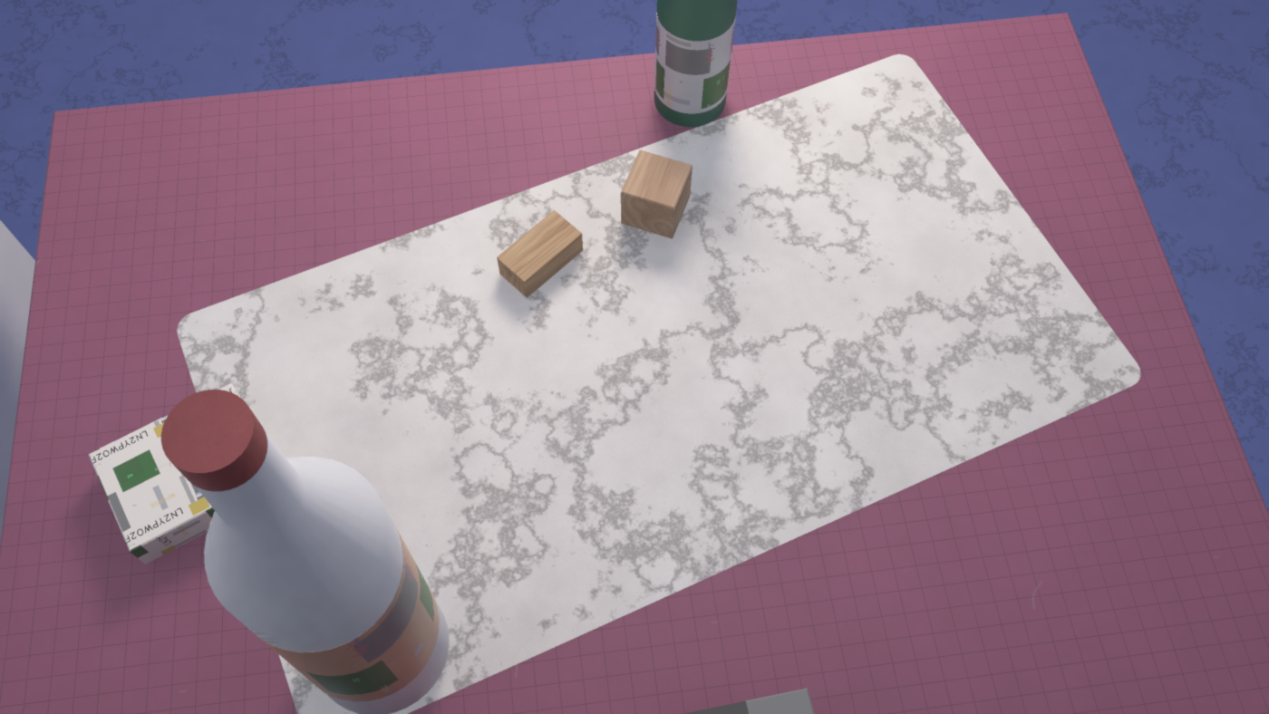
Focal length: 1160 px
How wide should I open the fingers to get around the block at (540, 254) in metres?
Answer:
0.032
Let me know the length of the block at (540, 254). In metres, please.
Answer:
0.056
how far apart the block at (540, 254) and the bottle at (309, 559)
In metres, please.
Answer:
0.336
the block at (540, 254) or the bottle at (309, 559) nearer to camera
Answer:
bottle
